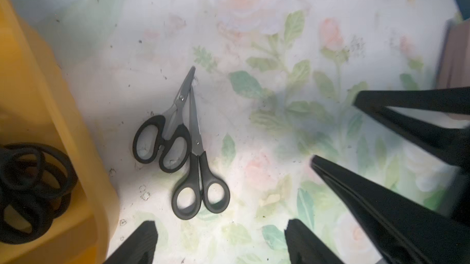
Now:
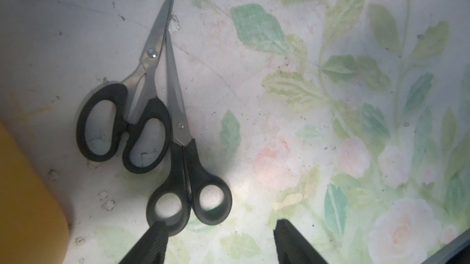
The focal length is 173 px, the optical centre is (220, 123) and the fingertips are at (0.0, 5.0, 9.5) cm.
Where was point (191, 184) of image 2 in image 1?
[202, 183]
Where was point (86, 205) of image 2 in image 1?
[130, 195]
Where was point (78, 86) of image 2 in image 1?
[135, 116]
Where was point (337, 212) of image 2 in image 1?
[307, 210]
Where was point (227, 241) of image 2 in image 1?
[227, 229]
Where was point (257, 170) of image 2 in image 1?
[247, 175]
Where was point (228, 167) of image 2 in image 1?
[227, 172]
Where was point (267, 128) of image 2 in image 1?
[252, 146]
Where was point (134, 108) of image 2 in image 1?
[169, 130]
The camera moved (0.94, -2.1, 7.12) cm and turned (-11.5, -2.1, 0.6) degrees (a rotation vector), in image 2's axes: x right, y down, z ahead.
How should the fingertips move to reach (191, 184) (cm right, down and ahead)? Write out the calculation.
Same point in image 1: (202, 183)
Lens distortion: small
With the camera's turn undone = (202, 183) rotated by (11.5, 2.1, -0.6) degrees = (210, 146)
Parallax in y = 146 - 184 = -38 px
Pixels from centre = 146 - 123 = 23 px
Depth = (focal length * move down - pixels from centre * move ahead) / parallax = (173 * (-2.1) - 23 * 7.12) / (-38) = (-363.3 - 163.76) / (-38) = -527.06 / (-38) = 13.9 cm
Right of the camera ≈ -2.3 cm
Down from the camera ≈ 4.5 cm
Offset = (right, down, depth) - fingertips = (-2.3, 4.5, 13.9) - (0.0, 5.0, 9.5) = (-2.3, -0.5, 4.4) cm
If I closed now, would that point be between the fingertips? no
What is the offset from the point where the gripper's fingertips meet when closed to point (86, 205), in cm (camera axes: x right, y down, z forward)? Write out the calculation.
Same point in image 1: (130, 195)
Lens distortion: small
With the camera's turn undone = (130, 195) rotated by (11.5, 2.1, -0.6) degrees = (143, 157)
Parallax in x = 143 - 86 = 57 px
Pixels from centre = 143 - 220 = -77 px
Depth = (focal length * move right - pixels from centre * move ahead) / parallax = (173 * 0.94 - (-77) * 7.12) / 57 = (162.62 - (-548.24)) / 57 = 710.86 / 57 = 12.5 cm
Right of the camera ≈ -9.7 cm
Down from the camera ≈ 5.5 cm
Offset = (right, down, depth) - fingertips = (-9.7, 5.5, 12.5) - (0.0, 5.0, 9.5) = (-9.7, 0.5, 3.0) cm
If I closed now, would that point be between the fingertips? no
